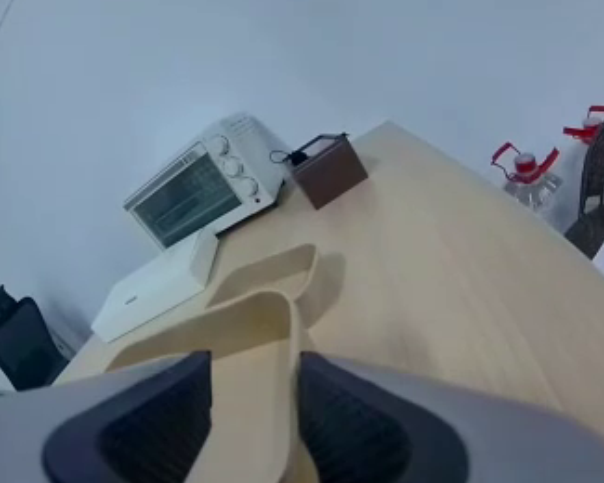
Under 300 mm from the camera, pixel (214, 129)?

No.

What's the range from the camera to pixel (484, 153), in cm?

82.6 cm.

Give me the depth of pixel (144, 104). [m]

0.819 m.

